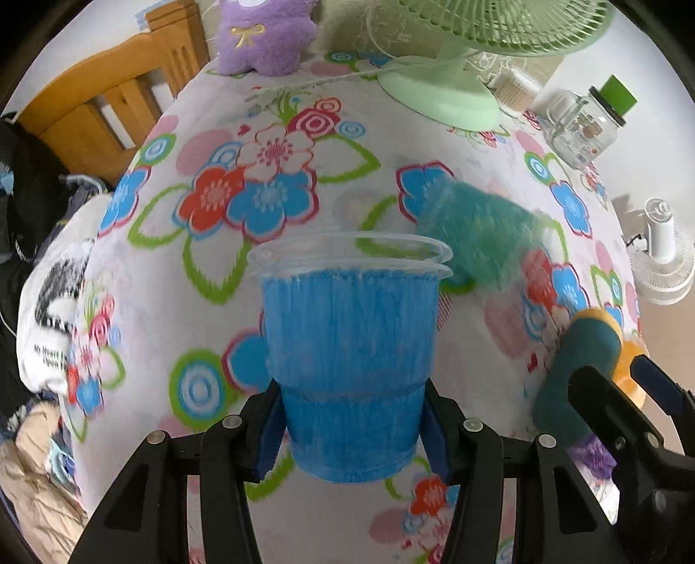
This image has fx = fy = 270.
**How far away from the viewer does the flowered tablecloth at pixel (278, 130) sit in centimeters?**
21.0 cm.

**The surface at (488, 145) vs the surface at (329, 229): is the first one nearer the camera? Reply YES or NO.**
NO.

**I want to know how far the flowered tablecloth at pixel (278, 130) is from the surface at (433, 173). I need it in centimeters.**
15.2 cm.

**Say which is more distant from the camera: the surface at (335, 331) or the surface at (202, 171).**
The surface at (202, 171).

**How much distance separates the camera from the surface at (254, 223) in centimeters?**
18.4 cm.

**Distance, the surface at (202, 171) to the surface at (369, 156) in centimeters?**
15.2 cm.

